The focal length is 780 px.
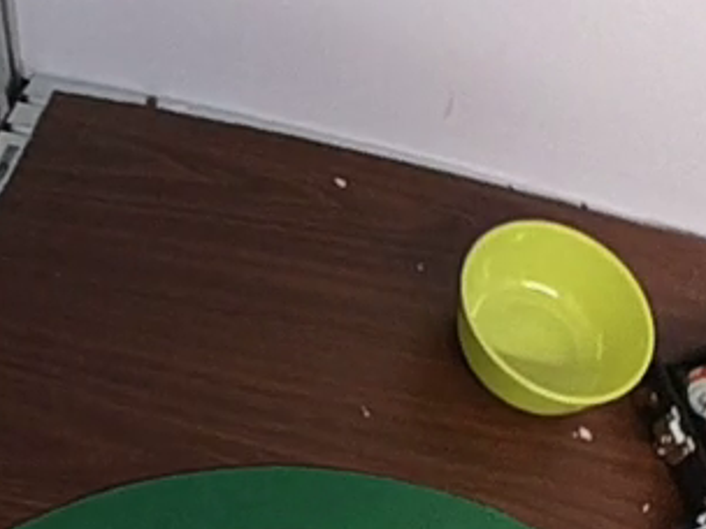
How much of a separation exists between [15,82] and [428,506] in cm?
39.9

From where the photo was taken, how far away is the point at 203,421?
379mm

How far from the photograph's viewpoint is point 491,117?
0.503 meters

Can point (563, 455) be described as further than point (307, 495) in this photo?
Yes

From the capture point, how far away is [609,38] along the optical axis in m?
0.440

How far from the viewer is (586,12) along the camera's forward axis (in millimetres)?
430

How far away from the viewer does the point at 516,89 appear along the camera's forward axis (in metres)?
0.482

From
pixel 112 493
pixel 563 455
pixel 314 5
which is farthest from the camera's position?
pixel 314 5

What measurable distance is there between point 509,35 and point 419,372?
0.206 metres

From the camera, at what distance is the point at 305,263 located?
0.451m

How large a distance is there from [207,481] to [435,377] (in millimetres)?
138

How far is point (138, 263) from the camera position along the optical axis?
426 mm

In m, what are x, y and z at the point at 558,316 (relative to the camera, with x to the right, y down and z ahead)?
(0.121, 0.030, 0.448)

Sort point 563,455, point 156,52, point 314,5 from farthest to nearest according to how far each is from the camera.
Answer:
point 156,52, point 314,5, point 563,455

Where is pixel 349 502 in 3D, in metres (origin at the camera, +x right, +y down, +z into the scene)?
(-0.001, 0.115, 0.368)

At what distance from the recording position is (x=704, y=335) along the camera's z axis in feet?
1.593

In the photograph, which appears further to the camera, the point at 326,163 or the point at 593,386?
the point at 326,163

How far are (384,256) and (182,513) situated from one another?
0.645 feet

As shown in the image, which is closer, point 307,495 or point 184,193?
point 307,495

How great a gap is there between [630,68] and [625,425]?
215mm

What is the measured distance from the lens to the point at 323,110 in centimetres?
51.8

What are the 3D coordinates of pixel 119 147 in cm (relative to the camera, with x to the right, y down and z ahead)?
(-14.6, -7.5, 47.4)
